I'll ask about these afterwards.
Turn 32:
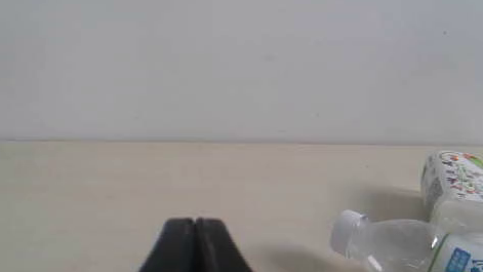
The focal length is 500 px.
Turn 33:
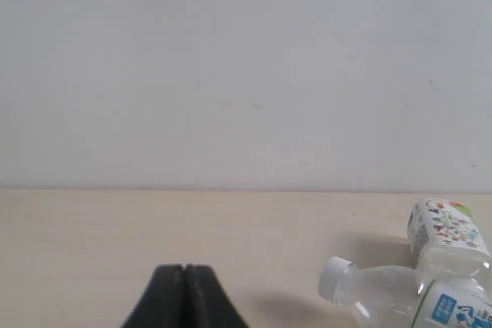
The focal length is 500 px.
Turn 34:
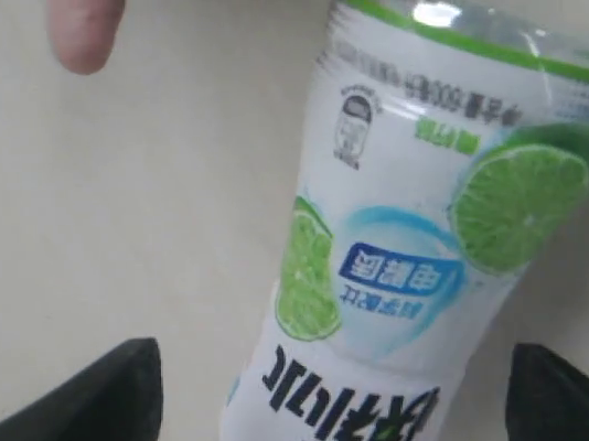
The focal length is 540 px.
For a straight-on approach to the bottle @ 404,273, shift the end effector 1.3 cm right and 2.3 cm up.
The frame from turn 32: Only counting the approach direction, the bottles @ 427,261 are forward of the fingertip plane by 22.3 cm.
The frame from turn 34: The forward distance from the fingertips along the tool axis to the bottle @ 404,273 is 0.6 cm.
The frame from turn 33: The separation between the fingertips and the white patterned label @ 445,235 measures 42.2 cm.
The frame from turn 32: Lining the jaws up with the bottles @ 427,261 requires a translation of 17.5 cm right and 16.3 cm down.
